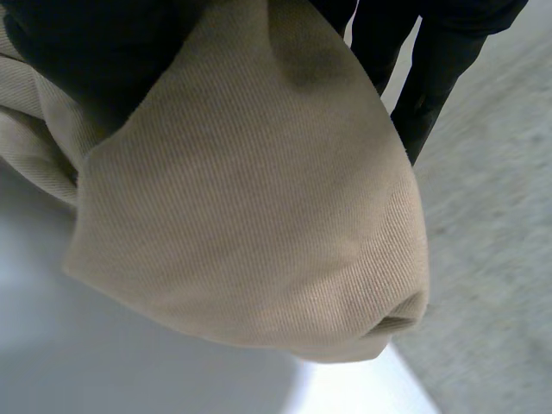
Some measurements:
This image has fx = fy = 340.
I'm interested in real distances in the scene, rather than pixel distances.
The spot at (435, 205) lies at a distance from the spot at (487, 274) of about 12 cm.
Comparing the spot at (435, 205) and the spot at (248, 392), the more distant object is the spot at (435, 205).
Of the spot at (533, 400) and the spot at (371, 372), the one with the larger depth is the spot at (533, 400).
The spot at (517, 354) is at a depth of 45 cm.
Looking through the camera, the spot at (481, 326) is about 48 cm away.
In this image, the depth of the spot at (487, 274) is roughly 49 cm.
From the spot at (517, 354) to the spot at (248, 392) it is 44 cm.
